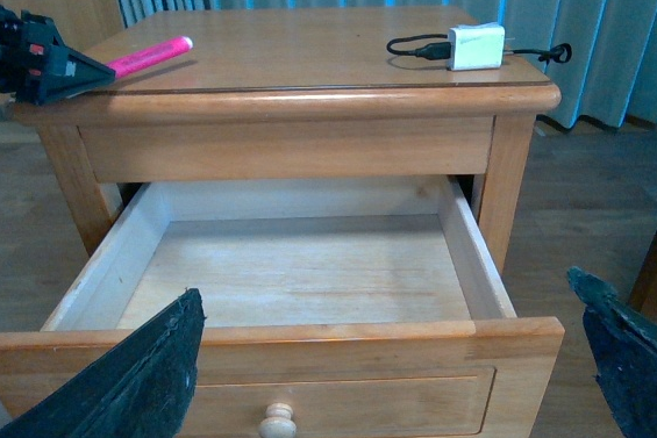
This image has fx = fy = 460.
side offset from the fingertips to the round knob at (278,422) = Left: 0.053 meters
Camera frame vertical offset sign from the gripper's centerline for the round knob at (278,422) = Down
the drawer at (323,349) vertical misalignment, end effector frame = Down: 0.152 meters
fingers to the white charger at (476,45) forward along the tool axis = 0.359 meters
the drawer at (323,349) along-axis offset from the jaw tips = 0.122 meters
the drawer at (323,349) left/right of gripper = Left
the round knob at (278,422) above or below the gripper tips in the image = Below
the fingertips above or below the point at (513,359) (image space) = Above
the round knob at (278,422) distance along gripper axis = 0.108 meters
